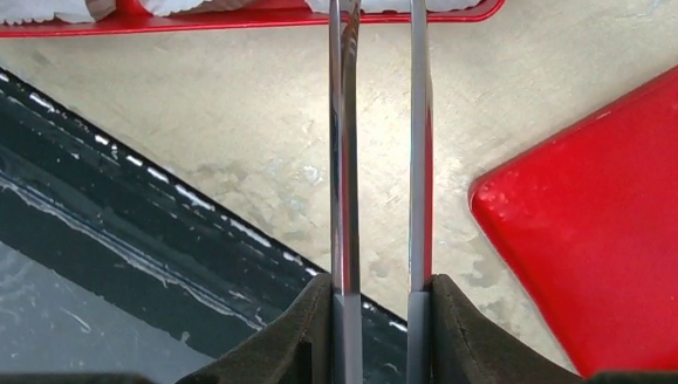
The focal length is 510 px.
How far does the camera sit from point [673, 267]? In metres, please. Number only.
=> 0.283
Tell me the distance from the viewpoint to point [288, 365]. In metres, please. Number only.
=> 0.080
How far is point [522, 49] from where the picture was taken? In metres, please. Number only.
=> 0.247
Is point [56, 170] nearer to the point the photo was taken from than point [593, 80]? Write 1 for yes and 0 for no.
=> 0
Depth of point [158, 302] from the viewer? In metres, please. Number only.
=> 0.351
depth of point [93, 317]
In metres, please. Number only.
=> 0.366
